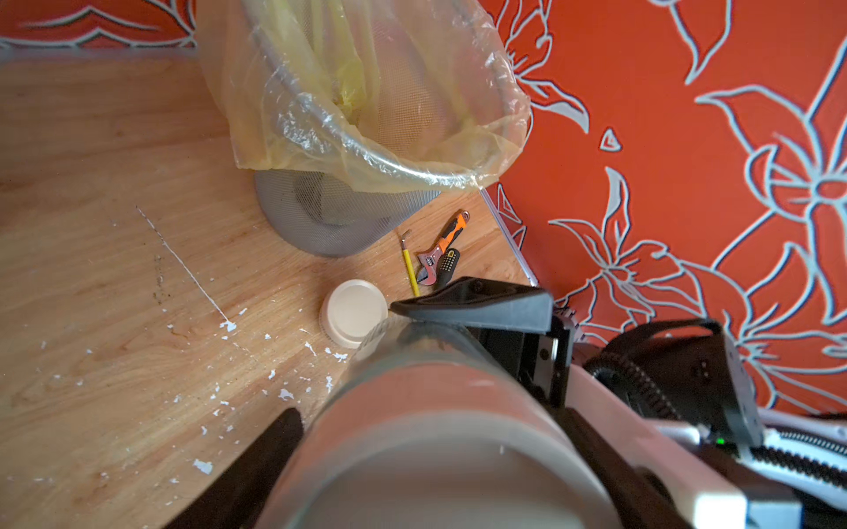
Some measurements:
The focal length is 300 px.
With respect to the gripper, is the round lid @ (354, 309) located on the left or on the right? left
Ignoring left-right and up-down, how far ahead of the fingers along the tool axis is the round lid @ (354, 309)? 24.8 centimetres
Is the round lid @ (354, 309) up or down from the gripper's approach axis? down
